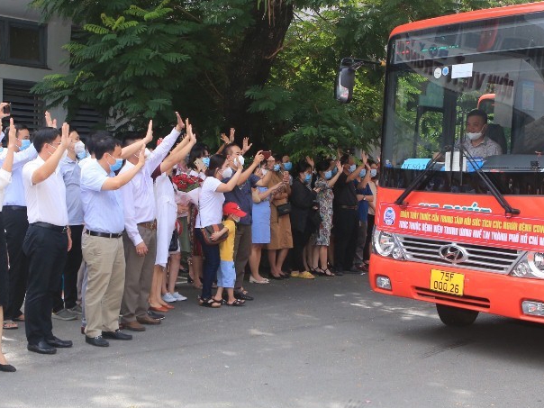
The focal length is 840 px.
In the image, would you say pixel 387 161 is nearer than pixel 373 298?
Yes

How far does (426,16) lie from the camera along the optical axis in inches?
475

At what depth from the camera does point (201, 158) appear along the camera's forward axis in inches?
447

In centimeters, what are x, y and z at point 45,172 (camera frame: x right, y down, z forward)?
(-190, -26, 698)

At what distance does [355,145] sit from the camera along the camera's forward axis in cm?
1286

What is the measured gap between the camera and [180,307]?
1035cm

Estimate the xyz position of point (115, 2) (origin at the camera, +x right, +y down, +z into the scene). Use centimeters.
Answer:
(-221, -285, 1167)

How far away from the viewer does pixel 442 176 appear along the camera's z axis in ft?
26.3

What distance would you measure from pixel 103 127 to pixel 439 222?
6.38 metres

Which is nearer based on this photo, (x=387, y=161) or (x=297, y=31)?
(x=387, y=161)

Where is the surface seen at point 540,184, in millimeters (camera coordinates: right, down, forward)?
(2319, -173, 7295)

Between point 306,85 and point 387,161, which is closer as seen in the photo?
point 387,161

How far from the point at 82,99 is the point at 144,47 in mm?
1306

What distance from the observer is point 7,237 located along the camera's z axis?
27.8ft

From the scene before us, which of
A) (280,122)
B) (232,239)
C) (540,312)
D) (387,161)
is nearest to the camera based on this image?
(540,312)

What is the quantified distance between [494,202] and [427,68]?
63.7 inches

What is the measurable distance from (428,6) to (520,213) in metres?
5.49

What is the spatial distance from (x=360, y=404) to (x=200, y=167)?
5.73m

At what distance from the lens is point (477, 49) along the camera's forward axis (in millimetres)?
7883

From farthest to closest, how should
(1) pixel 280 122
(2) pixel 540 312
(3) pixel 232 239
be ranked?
(1) pixel 280 122 > (3) pixel 232 239 > (2) pixel 540 312

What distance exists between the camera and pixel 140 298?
29.8ft

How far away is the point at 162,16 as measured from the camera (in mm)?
11428

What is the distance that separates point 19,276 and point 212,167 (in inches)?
112
